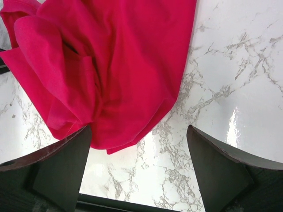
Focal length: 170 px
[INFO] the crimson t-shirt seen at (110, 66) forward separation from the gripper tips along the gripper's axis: 12.4 cm
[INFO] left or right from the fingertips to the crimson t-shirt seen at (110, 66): left
